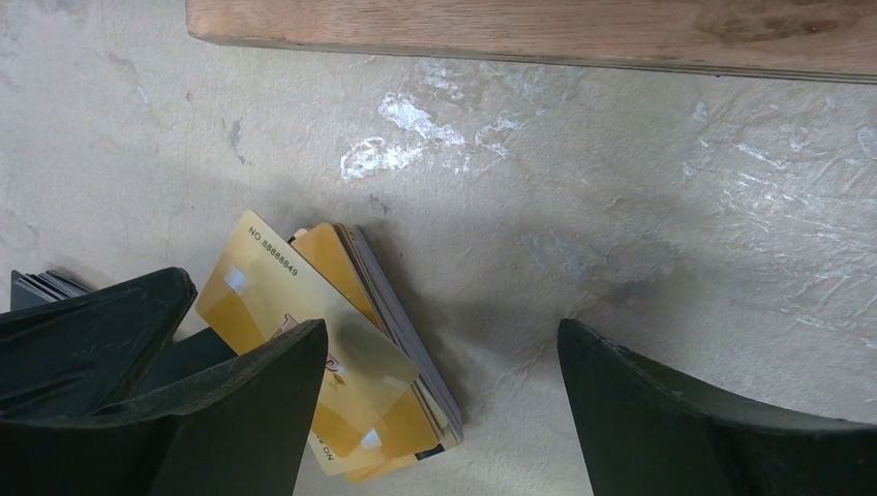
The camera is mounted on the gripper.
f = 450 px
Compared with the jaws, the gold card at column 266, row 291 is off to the left.
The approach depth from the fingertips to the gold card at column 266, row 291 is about 2.0 cm.
